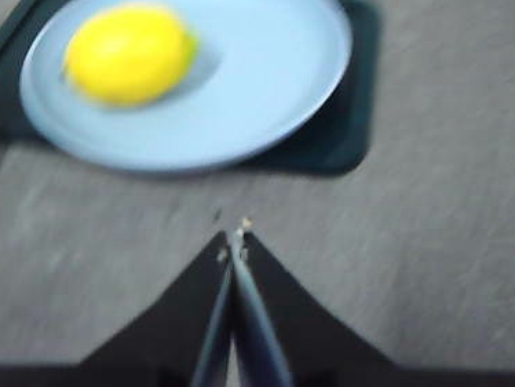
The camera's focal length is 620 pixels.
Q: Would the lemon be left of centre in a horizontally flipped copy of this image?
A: No
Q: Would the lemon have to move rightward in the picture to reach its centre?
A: Yes
